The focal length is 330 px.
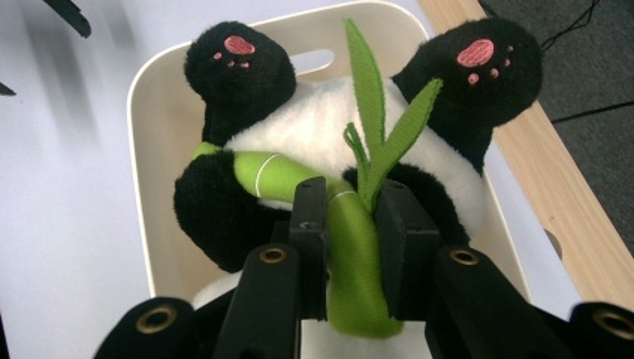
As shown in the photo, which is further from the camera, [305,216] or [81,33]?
[81,33]

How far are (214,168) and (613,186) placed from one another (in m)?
1.306

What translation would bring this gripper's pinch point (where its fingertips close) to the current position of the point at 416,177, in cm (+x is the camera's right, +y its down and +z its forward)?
(2.6, -0.7, 0.2)

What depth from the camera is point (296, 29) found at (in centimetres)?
21.8

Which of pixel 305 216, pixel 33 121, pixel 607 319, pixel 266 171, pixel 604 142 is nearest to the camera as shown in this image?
pixel 607 319

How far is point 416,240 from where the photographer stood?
7.3 centimetres

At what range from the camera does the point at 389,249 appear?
8.3cm

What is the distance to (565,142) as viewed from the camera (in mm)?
1038

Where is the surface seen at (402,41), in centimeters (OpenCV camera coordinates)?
(6.2, -9.9, 23.3)

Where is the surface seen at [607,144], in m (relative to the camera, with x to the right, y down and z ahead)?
(0.929, -0.112, 1.029)

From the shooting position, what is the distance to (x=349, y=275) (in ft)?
0.290

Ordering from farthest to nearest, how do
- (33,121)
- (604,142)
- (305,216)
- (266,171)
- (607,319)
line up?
1. (604,142)
2. (33,121)
3. (266,171)
4. (305,216)
5. (607,319)

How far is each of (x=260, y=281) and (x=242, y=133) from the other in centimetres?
8.7

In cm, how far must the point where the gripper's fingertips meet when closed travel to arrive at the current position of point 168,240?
12.2

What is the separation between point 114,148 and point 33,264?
5.22 inches

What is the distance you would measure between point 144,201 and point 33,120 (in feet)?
0.918

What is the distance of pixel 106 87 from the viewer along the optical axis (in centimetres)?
34.9

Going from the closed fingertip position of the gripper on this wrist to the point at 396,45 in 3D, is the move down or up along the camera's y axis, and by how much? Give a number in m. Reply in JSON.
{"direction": "up", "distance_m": 0.105}

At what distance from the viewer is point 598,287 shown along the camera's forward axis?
1.039 feet

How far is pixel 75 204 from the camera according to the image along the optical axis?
32.4 centimetres

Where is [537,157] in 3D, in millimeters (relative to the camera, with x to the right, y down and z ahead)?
(234, -23, 343)

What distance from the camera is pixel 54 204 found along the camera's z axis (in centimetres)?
32.4

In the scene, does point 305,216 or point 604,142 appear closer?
point 305,216

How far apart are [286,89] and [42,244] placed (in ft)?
1.092

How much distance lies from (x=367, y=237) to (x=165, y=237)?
137 millimetres

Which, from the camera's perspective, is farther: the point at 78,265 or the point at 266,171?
the point at 78,265

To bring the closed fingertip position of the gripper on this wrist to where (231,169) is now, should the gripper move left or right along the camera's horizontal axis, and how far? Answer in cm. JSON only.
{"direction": "left", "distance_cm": 4.2}
